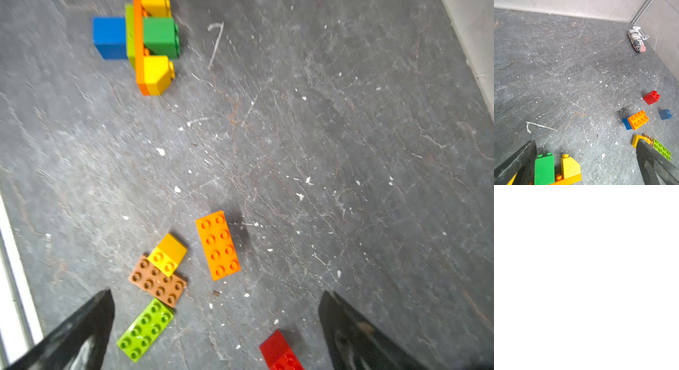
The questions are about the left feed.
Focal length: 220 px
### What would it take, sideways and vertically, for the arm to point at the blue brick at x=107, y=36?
5.4 inches left, 4.5 inches up.

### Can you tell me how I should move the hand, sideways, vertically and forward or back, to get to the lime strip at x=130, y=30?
4.4 inches left, 4.8 inches up, 9.5 inches forward.

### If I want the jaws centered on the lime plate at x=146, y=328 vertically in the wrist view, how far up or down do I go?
6.8 inches down.

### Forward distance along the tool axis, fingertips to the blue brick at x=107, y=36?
Around 9.3 inches.

